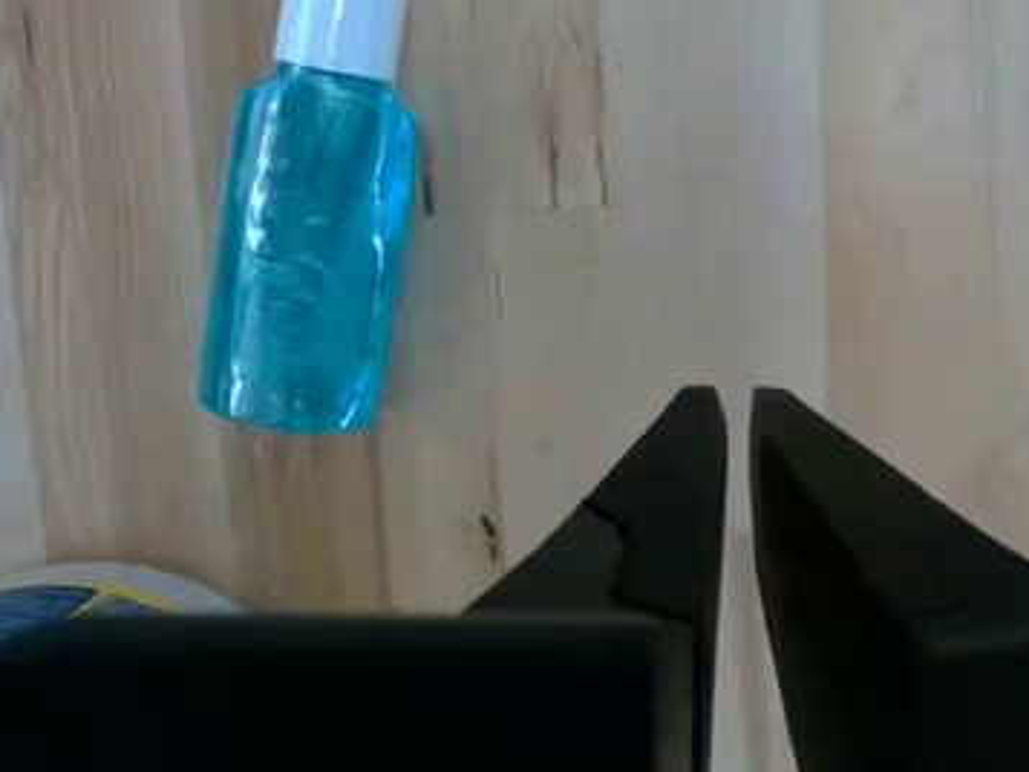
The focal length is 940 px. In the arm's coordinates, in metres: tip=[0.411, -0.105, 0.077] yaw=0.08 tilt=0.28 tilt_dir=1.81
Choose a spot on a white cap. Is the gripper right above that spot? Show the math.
White cap: at (341, 1)
Where the gripper would land: (715, 320)
Error right in the picture: about -0.069 m
Error up in the picture: about 0.062 m
Picture right, in the arm's axes = (cos(yaw), sin(yaw)) = (cos(0.08), sin(0.08)) = (0.997, 0.080)
Picture up, in the arm's axes = (-sin(yaw), cos(yaw)) = (-0.080, 0.997)
Move = error right * picture right + error up * picture up = -0.069 * (0.997, 0.080) + 0.062 * (-0.080, 0.997) = (-0.074, 0.056) m
New position = tip + move = (0.411, -0.105) + (-0.074, 0.056) = (0.337, -0.049) m
Length of the move = sqrt((-0.074)^2 + 0.056^2) = 0.093 m
Lined up (within 0.02 m)? 0.093 >= 0.02, so no
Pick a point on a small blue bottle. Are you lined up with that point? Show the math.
Small blue bottle: at (321, 174)
Where the gripper would land: (715, 320)
Error right in the picture: about -0.075 m
Error up in the picture: about 0.030 m
Picture right, in the arm's axes = (cos(yaw), sin(yaw)) = (cos(0.08), sin(0.08)) = (0.997, 0.080)
Picture up, in the arm's axes = (-sin(yaw), cos(yaw)) = (-0.080, 0.997)
Move = error right * picture right + error up * picture up = -0.075 * (0.997, 0.080) + 0.030 * (-0.080, 0.997) = (-0.077, 0.024) m
New position = tip + move = (0.411, -0.105) + (-0.077, 0.024) = (0.334, -0.081) m
Length of the move = sqrt((-0.077)^2 + 0.024^2) = 0.081 m
Lined up (within 0.02 m)? 0.081 >= 0.02, so no
